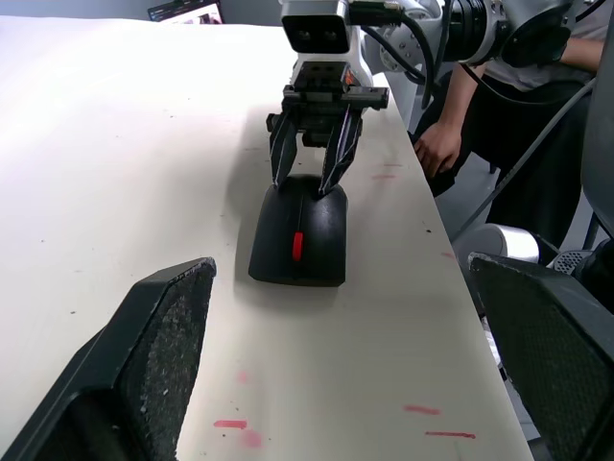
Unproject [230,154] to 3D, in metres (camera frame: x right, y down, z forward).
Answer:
(-0.069, -0.070, 0.342)

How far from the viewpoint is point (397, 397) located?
0.180m

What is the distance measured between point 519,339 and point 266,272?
15.7 cm

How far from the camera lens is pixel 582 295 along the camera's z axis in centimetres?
7.1

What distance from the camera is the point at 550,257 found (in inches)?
17.07

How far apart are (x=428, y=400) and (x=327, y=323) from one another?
64 mm

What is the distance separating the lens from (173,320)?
74 millimetres

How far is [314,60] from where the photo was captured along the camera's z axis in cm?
27.3

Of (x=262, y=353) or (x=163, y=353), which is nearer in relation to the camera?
(x=163, y=353)

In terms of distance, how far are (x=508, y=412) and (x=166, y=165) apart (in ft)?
0.989

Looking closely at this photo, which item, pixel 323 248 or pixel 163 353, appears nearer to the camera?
pixel 163 353

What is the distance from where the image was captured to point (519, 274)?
0.266 ft

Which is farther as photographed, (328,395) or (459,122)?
(459,122)

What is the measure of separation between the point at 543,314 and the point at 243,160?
29.2cm

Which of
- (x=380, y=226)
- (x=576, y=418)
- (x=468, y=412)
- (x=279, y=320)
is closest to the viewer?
(x=576, y=418)

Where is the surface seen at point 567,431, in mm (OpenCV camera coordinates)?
(47, 36, 67)

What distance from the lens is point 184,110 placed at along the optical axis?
412mm

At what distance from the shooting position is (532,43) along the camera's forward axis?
12.29 inches

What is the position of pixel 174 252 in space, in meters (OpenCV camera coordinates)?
(-0.088, 0.014, 0.249)

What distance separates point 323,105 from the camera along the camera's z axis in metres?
0.270

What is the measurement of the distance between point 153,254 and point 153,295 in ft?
0.626

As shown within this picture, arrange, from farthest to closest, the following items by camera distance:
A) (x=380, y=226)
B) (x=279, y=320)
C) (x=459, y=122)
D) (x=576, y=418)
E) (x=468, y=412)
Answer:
(x=459, y=122), (x=380, y=226), (x=279, y=320), (x=468, y=412), (x=576, y=418)

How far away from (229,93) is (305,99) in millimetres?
216
